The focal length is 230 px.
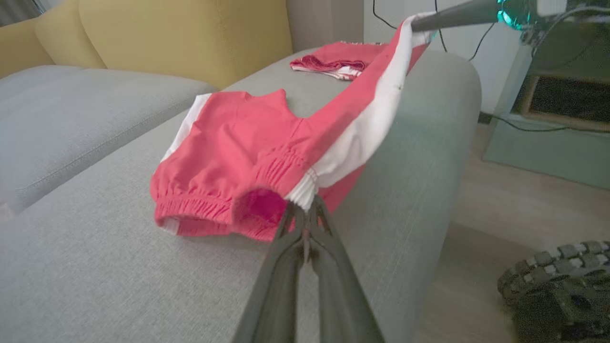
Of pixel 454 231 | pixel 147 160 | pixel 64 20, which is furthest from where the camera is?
pixel 64 20

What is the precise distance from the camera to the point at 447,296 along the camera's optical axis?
0.530m

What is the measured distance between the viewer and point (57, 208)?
11.54 inches

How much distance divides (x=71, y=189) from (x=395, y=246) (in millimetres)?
437

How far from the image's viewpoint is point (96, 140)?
52.6cm

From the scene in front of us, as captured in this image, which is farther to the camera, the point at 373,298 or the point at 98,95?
the point at 98,95

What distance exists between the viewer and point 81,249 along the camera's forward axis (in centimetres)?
23.0

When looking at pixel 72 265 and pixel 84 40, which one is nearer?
pixel 72 265

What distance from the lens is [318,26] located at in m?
0.806

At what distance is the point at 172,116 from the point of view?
626 mm

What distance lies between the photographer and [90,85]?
83.9 cm

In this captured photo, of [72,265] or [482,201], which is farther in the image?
[482,201]

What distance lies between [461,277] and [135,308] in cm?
66.2

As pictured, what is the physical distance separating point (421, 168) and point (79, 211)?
0.428 meters

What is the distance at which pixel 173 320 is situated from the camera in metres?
0.175

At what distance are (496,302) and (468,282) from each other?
65 mm

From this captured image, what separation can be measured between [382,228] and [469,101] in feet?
1.091

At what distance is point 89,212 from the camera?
10.64 inches

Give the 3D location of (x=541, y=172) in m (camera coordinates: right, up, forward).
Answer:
(0.826, -0.021, 0.776)

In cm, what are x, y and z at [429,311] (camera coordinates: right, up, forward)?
(27.8, -32.4, 50.9)

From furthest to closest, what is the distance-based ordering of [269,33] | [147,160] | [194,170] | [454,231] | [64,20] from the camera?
[64,20] > [269,33] > [454,231] > [147,160] > [194,170]

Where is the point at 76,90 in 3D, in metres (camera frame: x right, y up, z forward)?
(-0.830, 0.276, 0.811)

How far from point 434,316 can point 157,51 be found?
1217mm
